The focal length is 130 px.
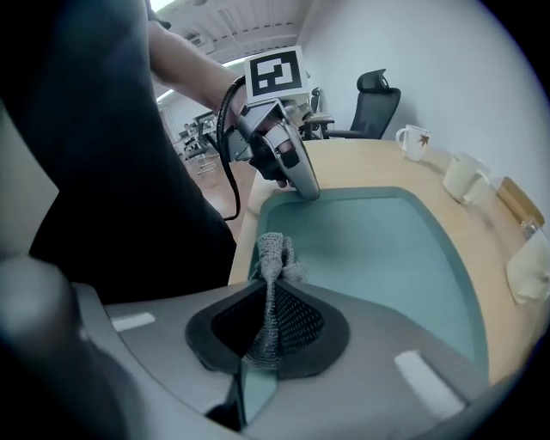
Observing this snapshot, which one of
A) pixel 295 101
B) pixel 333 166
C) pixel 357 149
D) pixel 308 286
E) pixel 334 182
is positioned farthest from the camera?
pixel 357 149

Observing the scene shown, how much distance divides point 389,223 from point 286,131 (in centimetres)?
17.2

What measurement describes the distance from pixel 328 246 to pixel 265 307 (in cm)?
8.9

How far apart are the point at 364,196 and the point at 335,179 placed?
0.228ft

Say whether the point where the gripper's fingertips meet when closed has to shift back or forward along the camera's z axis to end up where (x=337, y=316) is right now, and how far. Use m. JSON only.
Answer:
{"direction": "back", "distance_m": 0.060}

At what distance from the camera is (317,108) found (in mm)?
2238

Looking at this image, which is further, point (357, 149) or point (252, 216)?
point (357, 149)

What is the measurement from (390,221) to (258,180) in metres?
0.24

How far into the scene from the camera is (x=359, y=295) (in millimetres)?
93

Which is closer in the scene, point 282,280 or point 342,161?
point 282,280

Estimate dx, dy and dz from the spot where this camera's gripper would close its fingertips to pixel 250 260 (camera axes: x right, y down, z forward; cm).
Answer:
(-1.9, -0.4, 3.1)

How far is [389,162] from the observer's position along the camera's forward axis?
9.78 inches

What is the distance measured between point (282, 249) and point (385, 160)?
0.36m

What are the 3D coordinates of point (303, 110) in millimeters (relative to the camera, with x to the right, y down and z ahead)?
(36, -128, 128)

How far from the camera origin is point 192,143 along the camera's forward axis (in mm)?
2609

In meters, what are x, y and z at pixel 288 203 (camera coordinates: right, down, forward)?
(0.022, -0.020, 0.195)

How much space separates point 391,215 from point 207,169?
10.976ft

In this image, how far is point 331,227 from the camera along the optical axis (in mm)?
152

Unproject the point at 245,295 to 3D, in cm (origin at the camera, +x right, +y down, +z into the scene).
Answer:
(-1.9, 5.3, 7.7)

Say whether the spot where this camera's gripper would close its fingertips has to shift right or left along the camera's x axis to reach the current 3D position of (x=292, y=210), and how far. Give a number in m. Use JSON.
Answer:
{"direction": "right", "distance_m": 0.034}

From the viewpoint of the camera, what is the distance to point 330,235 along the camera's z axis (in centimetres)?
14.3

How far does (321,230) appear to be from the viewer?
0.495 feet

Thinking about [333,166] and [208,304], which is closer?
[208,304]

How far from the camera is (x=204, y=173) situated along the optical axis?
2755 mm

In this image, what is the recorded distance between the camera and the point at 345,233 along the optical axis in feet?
0.46

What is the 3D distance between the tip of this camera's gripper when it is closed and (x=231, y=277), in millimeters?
45

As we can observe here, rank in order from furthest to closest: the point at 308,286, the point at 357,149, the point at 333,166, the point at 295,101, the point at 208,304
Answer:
the point at 357,149
the point at 333,166
the point at 295,101
the point at 308,286
the point at 208,304
